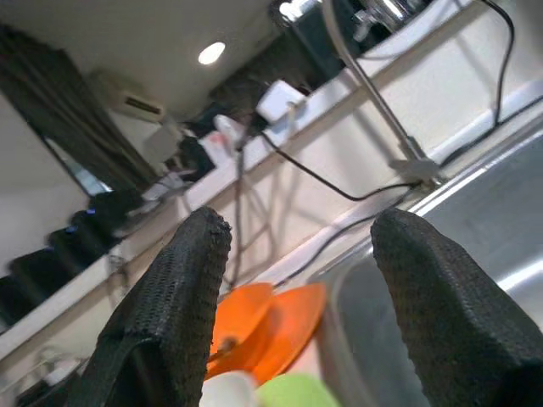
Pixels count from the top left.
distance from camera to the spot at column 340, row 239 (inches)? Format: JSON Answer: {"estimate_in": 23.3}
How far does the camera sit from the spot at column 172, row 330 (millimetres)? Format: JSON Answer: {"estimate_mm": 61}
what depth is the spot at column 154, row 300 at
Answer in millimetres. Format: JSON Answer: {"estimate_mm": 65}
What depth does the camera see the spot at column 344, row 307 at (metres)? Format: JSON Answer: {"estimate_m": 0.441}
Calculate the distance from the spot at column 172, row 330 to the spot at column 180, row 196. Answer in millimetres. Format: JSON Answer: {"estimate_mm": 540}
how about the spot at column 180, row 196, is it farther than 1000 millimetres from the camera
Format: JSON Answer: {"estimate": false}
